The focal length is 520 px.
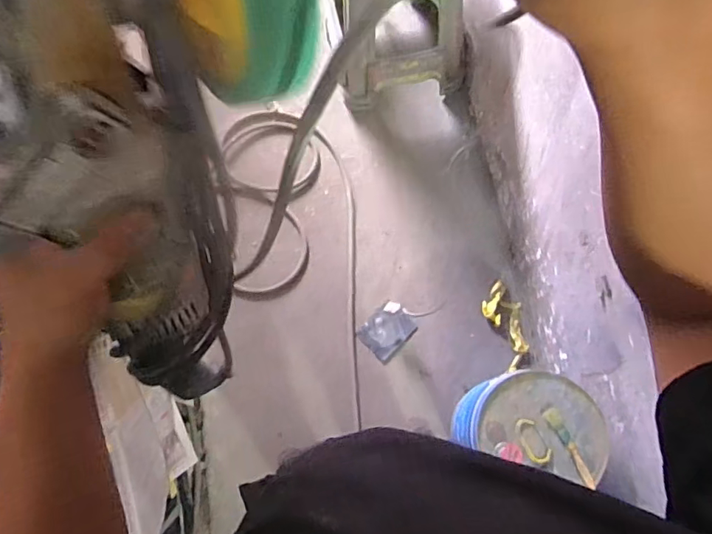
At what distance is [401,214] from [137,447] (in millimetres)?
939

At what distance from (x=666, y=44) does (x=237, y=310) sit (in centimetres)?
134.5

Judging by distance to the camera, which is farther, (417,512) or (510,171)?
(510,171)

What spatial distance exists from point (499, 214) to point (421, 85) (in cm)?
48.5

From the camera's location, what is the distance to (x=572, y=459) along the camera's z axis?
1.047m

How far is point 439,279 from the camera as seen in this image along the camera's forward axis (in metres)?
1.492

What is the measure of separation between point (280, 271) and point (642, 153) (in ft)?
4.310

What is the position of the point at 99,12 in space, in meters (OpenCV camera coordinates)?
(-0.108, -0.108, 0.220)

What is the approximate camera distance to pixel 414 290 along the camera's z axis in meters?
1.502

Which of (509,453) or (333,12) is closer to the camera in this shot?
(509,453)

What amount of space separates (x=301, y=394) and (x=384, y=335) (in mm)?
283

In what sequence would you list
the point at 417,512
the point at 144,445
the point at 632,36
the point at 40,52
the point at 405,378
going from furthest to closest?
1. the point at 405,378
2. the point at 144,445
3. the point at 417,512
4. the point at 40,52
5. the point at 632,36

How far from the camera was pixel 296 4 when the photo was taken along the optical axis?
228 millimetres

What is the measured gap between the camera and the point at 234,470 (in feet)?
4.636

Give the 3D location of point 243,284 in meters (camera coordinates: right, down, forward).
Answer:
(-0.314, 0.049, 1.458)

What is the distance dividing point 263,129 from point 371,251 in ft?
1.739

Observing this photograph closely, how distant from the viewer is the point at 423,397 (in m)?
1.435

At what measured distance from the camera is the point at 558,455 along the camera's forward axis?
1.050 metres

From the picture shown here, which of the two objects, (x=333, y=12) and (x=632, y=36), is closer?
(x=632, y=36)

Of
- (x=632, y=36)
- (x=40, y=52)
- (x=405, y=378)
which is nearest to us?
(x=632, y=36)

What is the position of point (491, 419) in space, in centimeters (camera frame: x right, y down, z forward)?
(28.5, 32.1, 109.6)

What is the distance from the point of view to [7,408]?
12.29 inches

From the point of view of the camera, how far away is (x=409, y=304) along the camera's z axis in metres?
1.503
